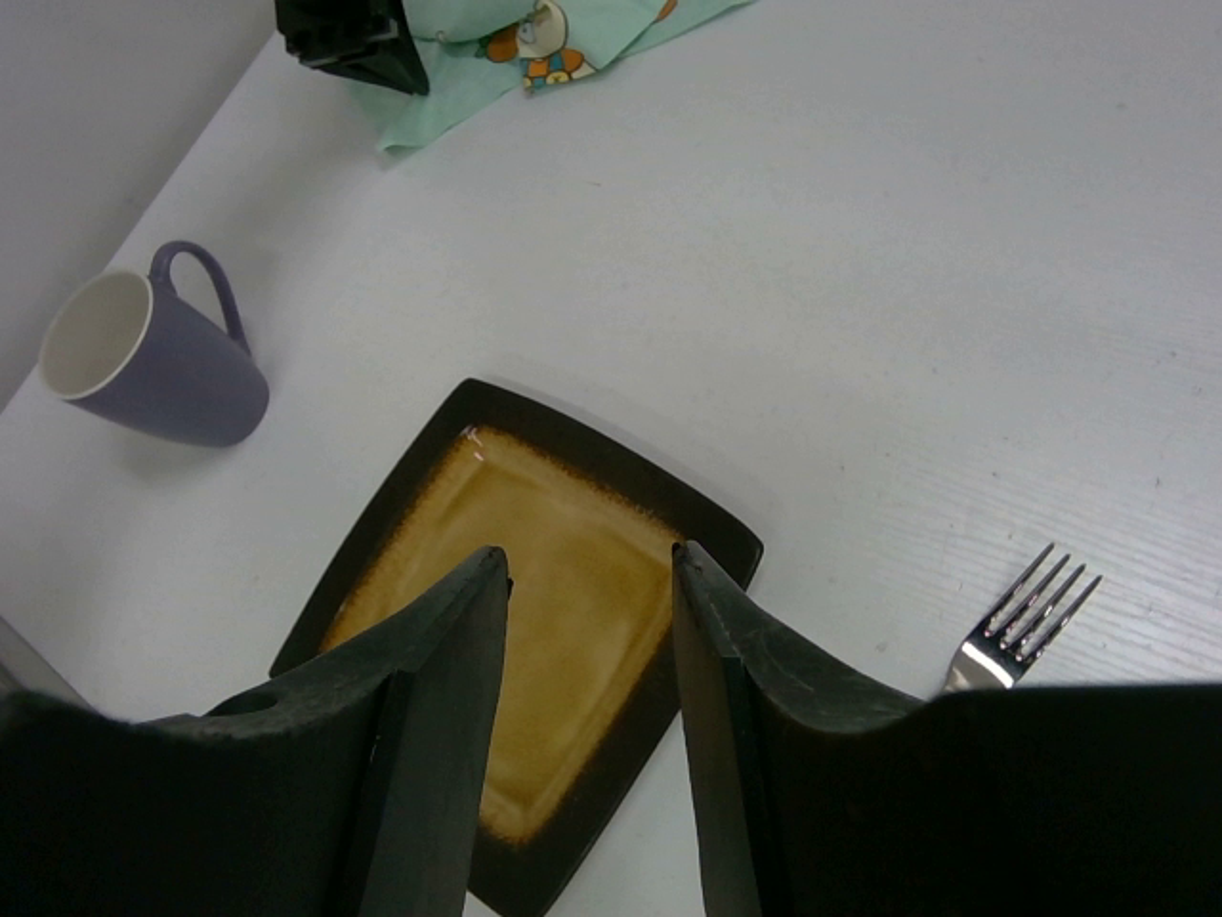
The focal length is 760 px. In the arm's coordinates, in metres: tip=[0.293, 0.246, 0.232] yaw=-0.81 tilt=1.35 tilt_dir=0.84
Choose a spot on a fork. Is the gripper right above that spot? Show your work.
Fork: at (1007, 640)
Going straight down, the gripper lands at: (764, 709)
Error right in the picture: about 0.099 m
Error up in the picture: about 0.019 m
Picture right, in the arm's axes = (cos(yaw), sin(yaw)) = (cos(-0.81), sin(-0.81)) = (0.689, -0.724)
Picture up, in the arm's axes = (-sin(yaw), cos(yaw)) = (0.724, 0.689)
Move = error right * picture right + error up * picture up = 0.099 * (0.689, -0.724) + 0.019 * (0.724, 0.689) = (0.082, -0.059) m
Target = tip + move = (0.293, 0.246) + (0.082, -0.059) = (0.375, 0.187) m
Length of the move = sqrt(0.082^2 + (-0.059)^2) = 0.101 m
Lined up (within 0.02 m)? 0.101 >= 0.02, so no
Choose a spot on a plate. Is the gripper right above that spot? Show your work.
Plate: at (506, 472)
Going straight down, the gripper lands at: (764, 709)
Error right in the picture: about -0.120 m
Error up in the picture: about 0.124 m
Picture right, in the arm's axes = (cos(yaw), sin(yaw)) = (cos(-0.81), sin(-0.81)) = (0.689, -0.724)
Picture up, in the arm's axes = (-sin(yaw), cos(yaw)) = (0.724, 0.689)
Move = error right * picture right + error up * picture up = -0.120 * (0.689, -0.724) + 0.124 * (0.724, 0.689) = (0.007, 0.172) m
Target = tip + move = (0.293, 0.246) + (0.007, 0.172) = (0.300, 0.418) m
Length of the move = sqrt(0.007^2 + 0.172^2) = 0.172 m
Lined up (within 0.02 m)? 0.172 >= 0.02, so no
